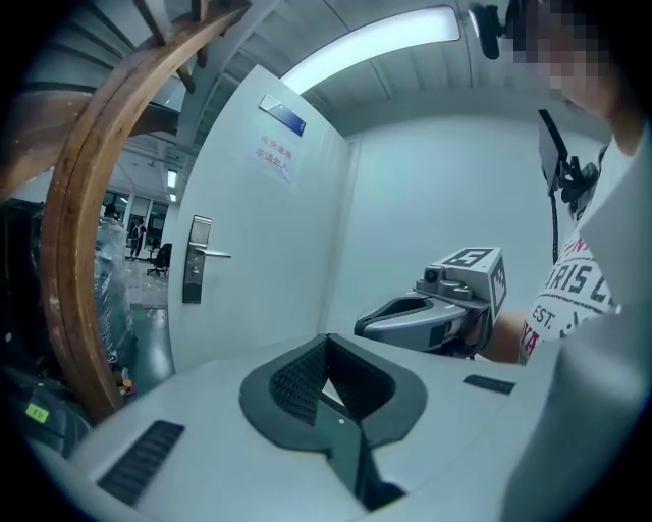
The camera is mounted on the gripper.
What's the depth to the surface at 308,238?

90.7 cm

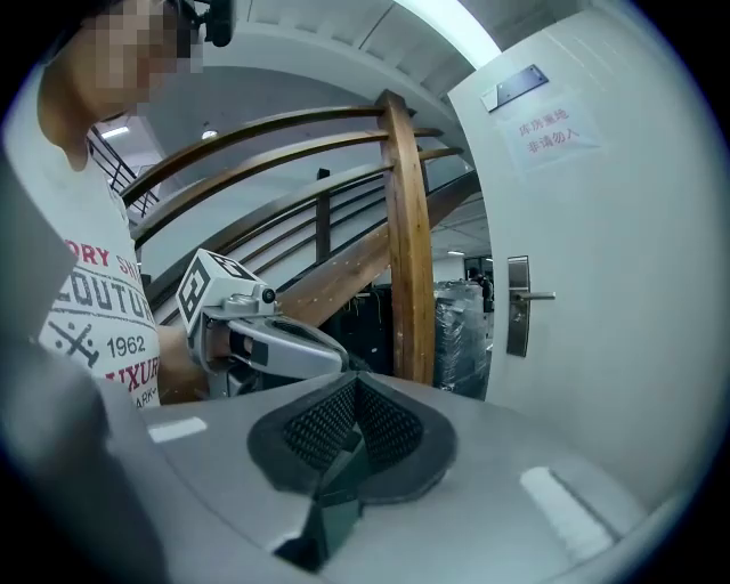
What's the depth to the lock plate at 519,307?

46.5 cm

